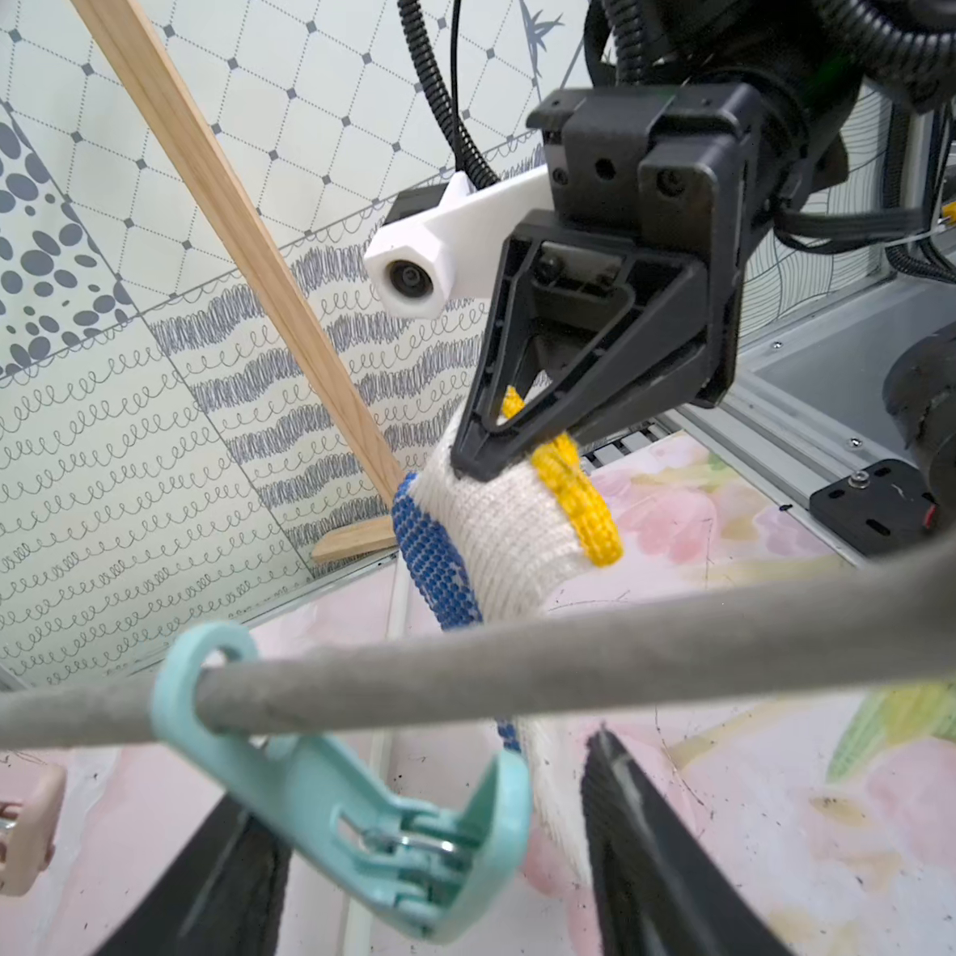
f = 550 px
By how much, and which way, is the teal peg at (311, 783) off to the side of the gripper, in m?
Approximately 0.018 m to the left.
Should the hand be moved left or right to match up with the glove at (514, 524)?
Right!
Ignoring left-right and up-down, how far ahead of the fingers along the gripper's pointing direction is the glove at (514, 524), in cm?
5.3 cm in the pointing direction.
